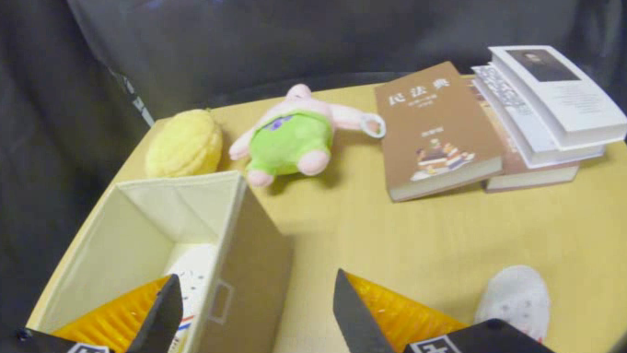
At which pixel can you see a brown book, and how far away, in centimeters?
Answer: 435,131, 42.3 centimetres
is the spot at 360,52 more distant from the lens than the spot at 208,170
Reply YES or NO.
Answer: YES
table visible? Reply YES or NO.
Answer: YES
Give the depth of the spot at 249,57 relative to the camera. I need it in centimeters. Number only.
Answer: 75.1
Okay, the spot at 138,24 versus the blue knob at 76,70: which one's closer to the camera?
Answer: No blue knob visible
